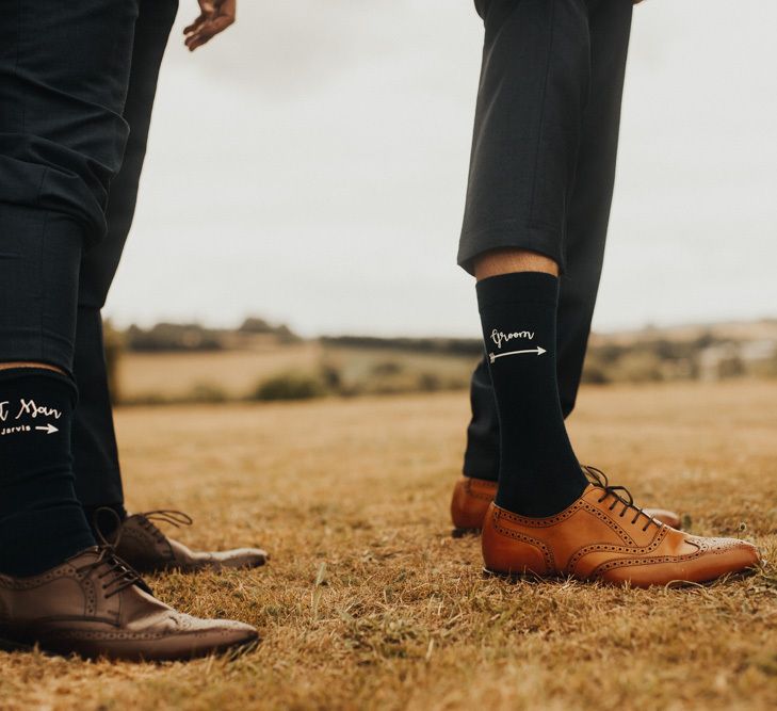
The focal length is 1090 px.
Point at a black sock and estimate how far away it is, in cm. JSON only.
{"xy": [529, 393], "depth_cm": 113.6}
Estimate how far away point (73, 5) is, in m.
1.052
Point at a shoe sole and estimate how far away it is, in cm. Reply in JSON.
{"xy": [613, 584], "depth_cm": 112.3}
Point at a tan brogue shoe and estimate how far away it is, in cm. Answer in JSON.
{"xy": [608, 545], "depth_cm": 114.3}
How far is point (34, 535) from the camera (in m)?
1.013
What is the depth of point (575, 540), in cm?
114.7
